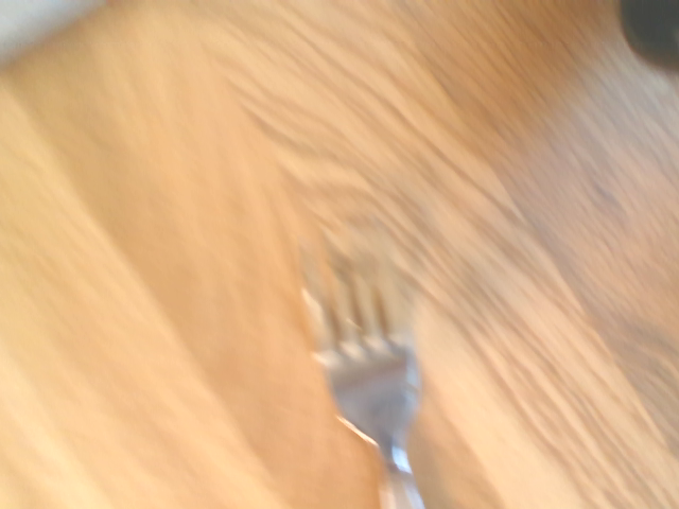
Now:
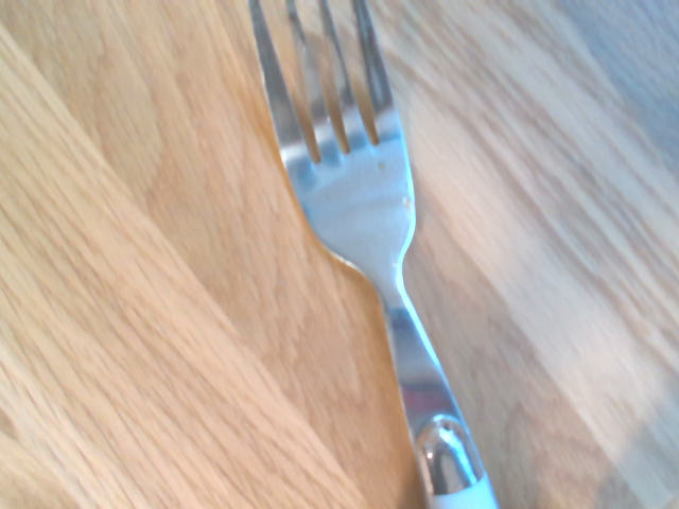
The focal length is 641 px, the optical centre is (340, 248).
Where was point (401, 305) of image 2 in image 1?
[392, 459]
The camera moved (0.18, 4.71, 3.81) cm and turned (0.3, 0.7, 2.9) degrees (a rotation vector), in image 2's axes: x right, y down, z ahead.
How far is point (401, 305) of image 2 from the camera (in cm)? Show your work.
In image 1: (392, 459)
Lens distortion: small
Without the rotation = (392, 459) rotated by (-0.3, -0.7, -2.9) degrees = (395, 460)
Shift in y = 460 - 305 = 155 px
Pixels from centre = 460 - 248 = 212 px
Depth = (focal length * move down - pixels from centre * move ahead) / shift = (641 * 4.71 - 212 * 3.81) / 155 = (3019.11 - 807.72) / 155 = 2211.39 / 155 = 14.3 cm
